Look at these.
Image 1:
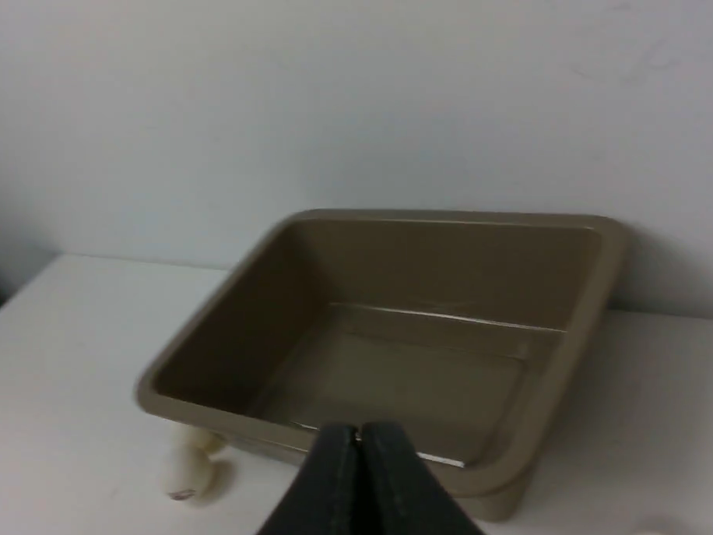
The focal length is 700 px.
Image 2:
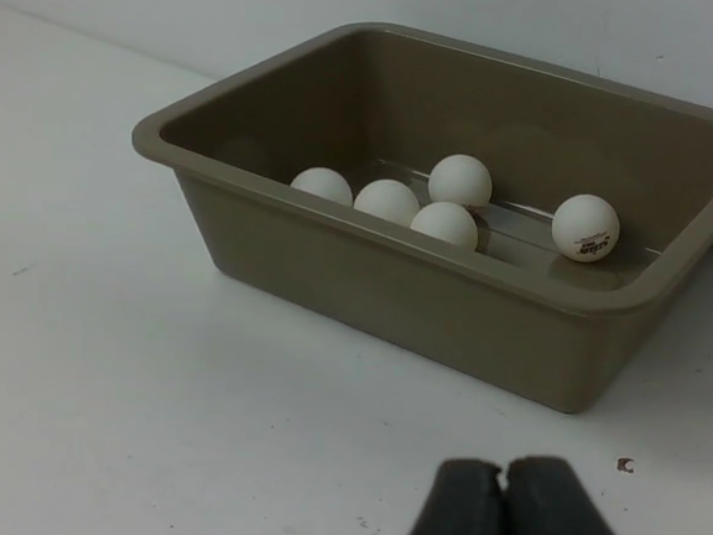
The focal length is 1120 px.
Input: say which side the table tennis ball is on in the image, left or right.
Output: right
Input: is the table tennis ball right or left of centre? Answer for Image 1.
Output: left
